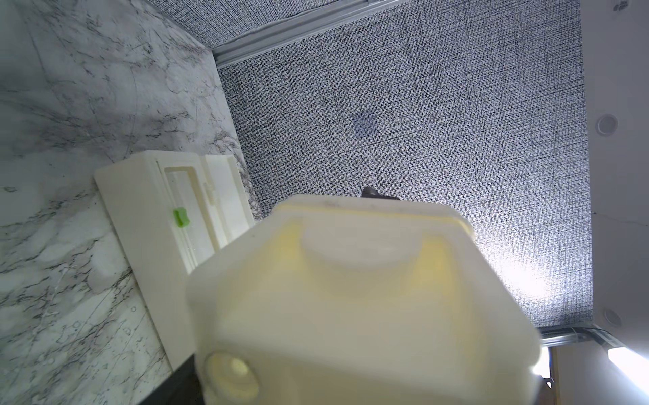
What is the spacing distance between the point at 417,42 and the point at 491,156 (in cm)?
34.7

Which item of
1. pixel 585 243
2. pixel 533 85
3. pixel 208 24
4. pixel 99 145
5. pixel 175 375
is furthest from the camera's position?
pixel 585 243

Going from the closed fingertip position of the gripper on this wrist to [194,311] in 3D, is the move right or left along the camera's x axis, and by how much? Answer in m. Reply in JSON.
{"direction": "left", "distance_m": 0.034}

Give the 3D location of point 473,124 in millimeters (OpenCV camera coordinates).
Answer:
(381, -207, 608)

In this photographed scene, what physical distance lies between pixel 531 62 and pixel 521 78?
0.125 feet

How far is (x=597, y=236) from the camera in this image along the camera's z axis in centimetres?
64.3

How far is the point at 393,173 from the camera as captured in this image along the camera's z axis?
65.4 centimetres

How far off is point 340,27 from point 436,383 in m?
0.714

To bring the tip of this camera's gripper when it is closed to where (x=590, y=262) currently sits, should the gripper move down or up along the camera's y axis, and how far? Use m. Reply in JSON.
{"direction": "down", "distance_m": 0.102}

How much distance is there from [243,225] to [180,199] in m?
0.123

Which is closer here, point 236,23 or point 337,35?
point 236,23

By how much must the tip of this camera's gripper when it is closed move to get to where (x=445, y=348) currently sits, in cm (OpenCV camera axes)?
(2.7, -1.9, -4.2)

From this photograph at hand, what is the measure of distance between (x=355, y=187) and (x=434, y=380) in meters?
0.632

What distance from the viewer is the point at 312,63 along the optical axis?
610 millimetres

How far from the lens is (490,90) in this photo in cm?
58.7

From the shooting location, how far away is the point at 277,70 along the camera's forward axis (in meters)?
0.621

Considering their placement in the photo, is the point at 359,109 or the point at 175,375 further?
the point at 359,109

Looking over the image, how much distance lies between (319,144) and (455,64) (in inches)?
15.69

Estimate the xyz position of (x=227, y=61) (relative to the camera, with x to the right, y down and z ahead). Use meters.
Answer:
(-0.284, -0.374, 0.620)

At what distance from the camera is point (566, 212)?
63.8cm

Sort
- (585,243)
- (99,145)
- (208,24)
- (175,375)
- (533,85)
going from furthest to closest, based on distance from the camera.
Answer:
(585,243), (533,85), (208,24), (99,145), (175,375)

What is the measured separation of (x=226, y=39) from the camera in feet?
1.892

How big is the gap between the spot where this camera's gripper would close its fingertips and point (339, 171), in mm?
593

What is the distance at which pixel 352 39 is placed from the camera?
0.589 m

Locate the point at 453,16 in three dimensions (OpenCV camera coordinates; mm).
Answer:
(301, -443, 560)

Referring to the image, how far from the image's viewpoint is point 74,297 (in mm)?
217
